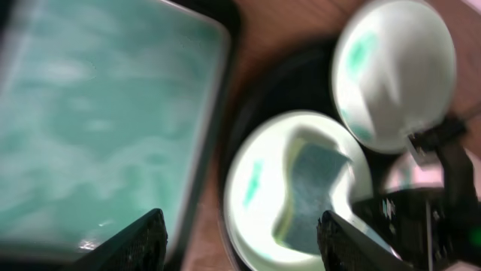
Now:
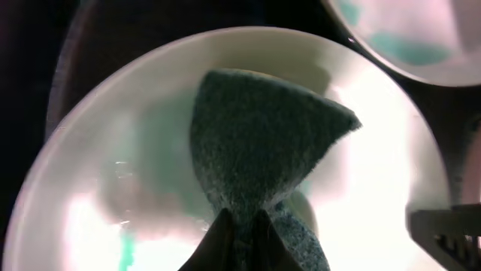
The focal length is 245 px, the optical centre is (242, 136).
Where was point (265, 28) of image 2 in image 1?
[303, 118]
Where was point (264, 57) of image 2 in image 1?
[301, 127]
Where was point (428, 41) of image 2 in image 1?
[360, 125]
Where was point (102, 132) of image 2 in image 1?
[245, 150]
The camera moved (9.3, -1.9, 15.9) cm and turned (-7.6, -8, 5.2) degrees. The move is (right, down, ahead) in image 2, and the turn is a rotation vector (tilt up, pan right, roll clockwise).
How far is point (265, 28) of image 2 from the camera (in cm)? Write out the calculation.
In image 1: (303, 118)
Lens distortion: small
Without the rotation = (303, 118) rotated by (7.6, 8, -5.2) degrees = (339, 76)
Disparity in x = 339 - 265 = 74 px
Pixels from centre = 339 - 242 = 97 px
Depth = (focal length · move right - pixels from centre · move ahead) / disparity = (245 · 9.3 - 97 · 15.9) / 74 = (2278.5 - 1542.3) / 74 = 736.2 / 74 = 9.9 cm
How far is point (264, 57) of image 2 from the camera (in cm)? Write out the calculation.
In image 1: (301, 127)
Lens distortion: small
Without the rotation = (301, 127) rotated by (7.6, 8, -5.2) degrees = (337, 86)
Disparity in x = 337 - 264 = 73 px
Pixels from centre = 337 - 242 = 95 px
Depth = (focal length · move right - pixels from centre · move ahead) / disparity = (245 · 9.3 - 95 · 15.9) / 73 = (2278.5 - 1510.5) / 73 = 768 / 73 = 10.5 cm
